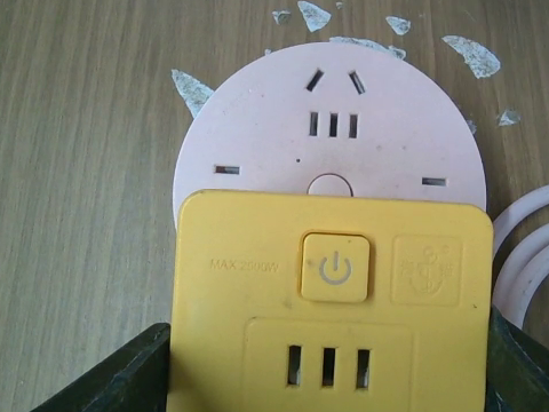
### Against the yellow cube adapter @ (329, 317) as a reference, what is the depth of the white socket adapter @ (317, 119) relative to the camera? Pick farther or closer.
1: closer
2: farther
2

### In the image, does the white socket adapter @ (317, 119) appear up or down from the yellow cube adapter @ (329, 317)?
1: up
2: down
1

